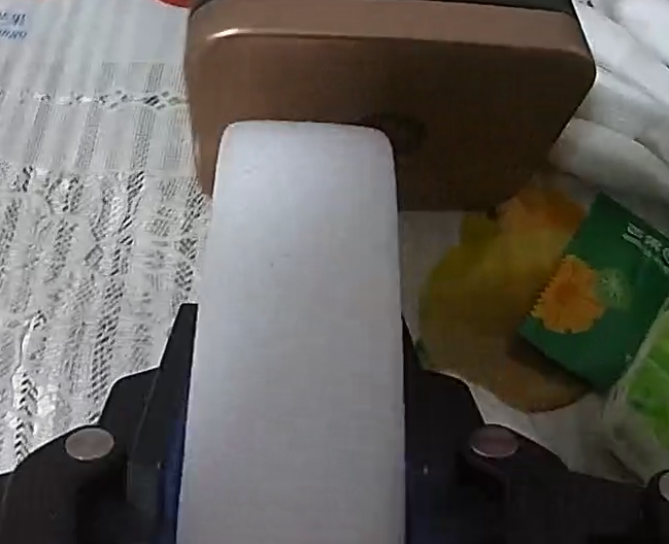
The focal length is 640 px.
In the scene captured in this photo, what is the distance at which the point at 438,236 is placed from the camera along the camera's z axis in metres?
0.160

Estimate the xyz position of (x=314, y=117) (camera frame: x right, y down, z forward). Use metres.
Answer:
(-0.004, -0.030, 0.122)

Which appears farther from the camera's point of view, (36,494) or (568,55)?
(568,55)

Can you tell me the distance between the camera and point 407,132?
128 mm

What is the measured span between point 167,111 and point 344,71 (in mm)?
72

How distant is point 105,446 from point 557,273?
11.7 cm

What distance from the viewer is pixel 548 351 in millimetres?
146

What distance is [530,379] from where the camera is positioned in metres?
0.147

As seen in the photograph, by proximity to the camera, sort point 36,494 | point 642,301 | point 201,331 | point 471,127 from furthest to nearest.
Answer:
point 642,301 → point 471,127 → point 201,331 → point 36,494

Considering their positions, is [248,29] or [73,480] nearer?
[73,480]

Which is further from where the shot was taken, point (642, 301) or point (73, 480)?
point (642, 301)

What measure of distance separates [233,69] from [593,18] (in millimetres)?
126

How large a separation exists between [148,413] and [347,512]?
32 mm

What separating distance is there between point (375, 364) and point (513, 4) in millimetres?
71

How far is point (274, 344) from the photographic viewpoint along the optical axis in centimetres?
9.4

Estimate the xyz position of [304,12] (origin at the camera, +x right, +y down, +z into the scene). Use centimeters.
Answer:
(-0.5, -4.4, 10.2)

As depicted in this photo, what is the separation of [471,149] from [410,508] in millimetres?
84

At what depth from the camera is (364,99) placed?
4.62 inches

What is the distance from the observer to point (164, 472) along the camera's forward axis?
3.25 inches

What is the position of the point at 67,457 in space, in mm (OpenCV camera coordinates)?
(-35, 26, 77)

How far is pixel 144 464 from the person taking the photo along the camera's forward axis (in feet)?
0.269

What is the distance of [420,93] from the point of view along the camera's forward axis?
11.7cm

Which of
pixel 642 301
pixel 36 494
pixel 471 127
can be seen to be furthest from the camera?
pixel 642 301
